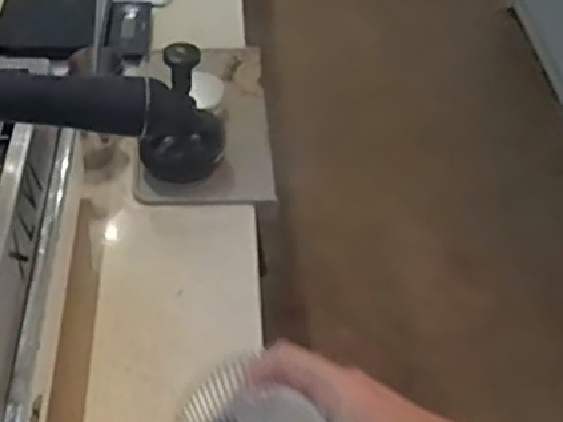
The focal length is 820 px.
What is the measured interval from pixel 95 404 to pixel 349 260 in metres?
1.04

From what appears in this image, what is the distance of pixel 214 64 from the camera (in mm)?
965

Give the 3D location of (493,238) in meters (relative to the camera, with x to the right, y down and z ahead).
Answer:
(0.408, 0.055, 1.649)

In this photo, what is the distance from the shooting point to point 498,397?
165.2cm

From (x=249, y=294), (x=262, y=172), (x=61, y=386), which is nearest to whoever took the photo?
(x=61, y=386)

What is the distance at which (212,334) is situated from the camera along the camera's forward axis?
706 mm

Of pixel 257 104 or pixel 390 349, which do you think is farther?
pixel 390 349

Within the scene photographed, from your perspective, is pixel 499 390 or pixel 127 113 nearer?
pixel 127 113

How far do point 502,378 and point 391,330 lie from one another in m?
0.23

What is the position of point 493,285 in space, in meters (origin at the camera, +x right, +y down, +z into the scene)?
(0.405, 0.144, 1.638)

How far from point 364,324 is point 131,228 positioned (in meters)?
0.94

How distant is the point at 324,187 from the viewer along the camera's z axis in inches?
77.60

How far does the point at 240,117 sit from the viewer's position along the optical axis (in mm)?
877

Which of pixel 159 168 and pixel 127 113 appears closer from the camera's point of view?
pixel 127 113

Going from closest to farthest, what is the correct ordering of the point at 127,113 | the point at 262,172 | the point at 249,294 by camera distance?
the point at 127,113, the point at 249,294, the point at 262,172

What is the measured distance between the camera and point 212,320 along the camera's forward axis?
71.8cm

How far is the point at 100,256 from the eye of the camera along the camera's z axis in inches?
28.78

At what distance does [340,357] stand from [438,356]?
19.4 centimetres

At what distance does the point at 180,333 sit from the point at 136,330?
3.8 cm

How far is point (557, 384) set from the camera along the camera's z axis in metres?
1.65

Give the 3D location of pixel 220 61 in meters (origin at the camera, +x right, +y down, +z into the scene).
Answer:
(-0.072, -0.175, 0.958)

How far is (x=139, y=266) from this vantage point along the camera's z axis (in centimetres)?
73.4

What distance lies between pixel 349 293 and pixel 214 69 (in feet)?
2.54
